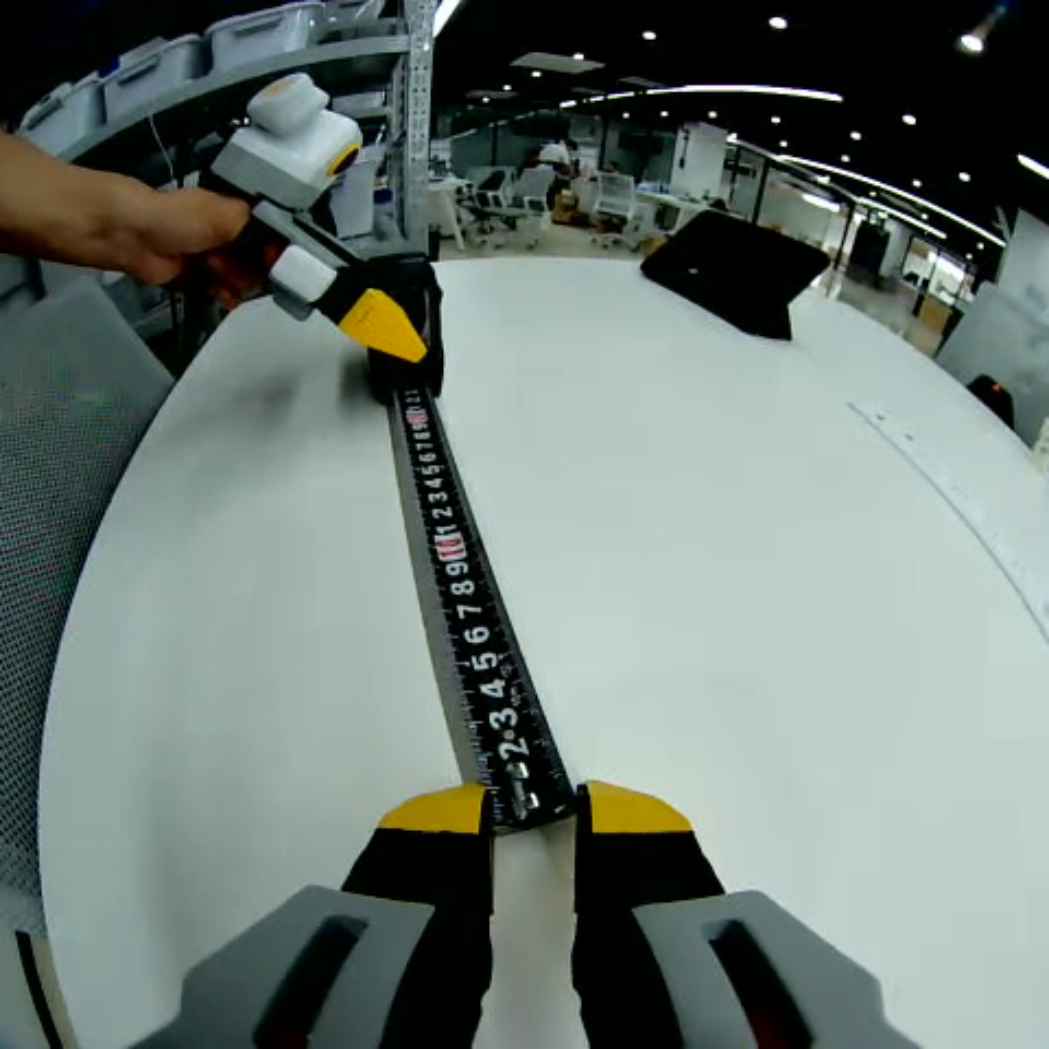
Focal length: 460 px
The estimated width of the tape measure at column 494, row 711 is 2.7cm.
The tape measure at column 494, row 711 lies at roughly 12.5cm from the camera.
